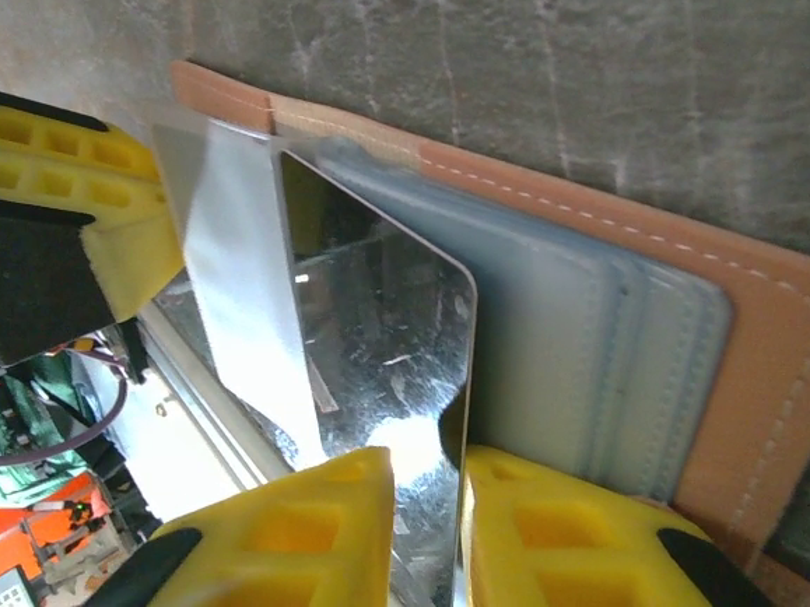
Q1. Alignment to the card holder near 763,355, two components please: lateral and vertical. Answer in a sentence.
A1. To line the gripper up with the card holder near 763,355, it should move 3.6 cm right and 3.8 cm up.

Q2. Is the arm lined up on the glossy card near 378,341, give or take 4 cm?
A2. yes

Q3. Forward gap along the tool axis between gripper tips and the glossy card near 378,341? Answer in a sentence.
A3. The axial distance from the jaws to the glossy card near 378,341 is 1.7 cm.

